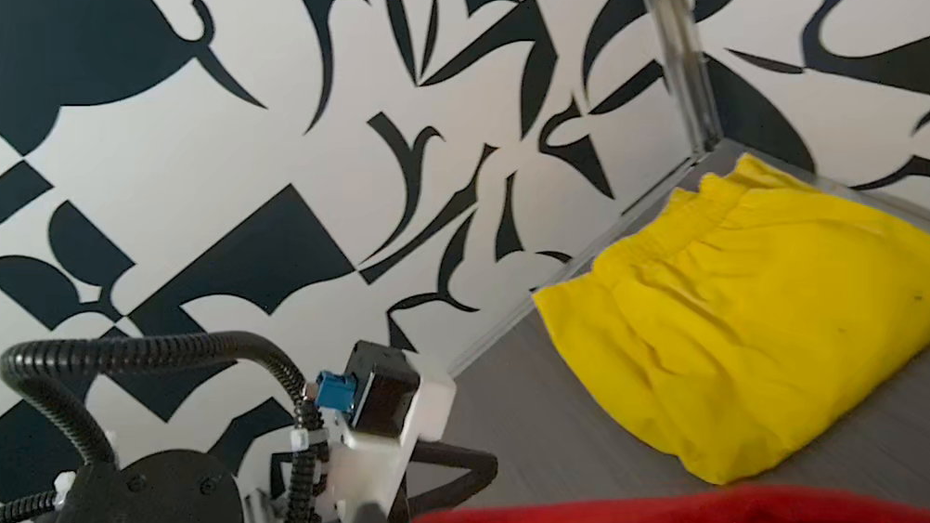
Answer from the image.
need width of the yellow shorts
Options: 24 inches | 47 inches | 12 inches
12 inches
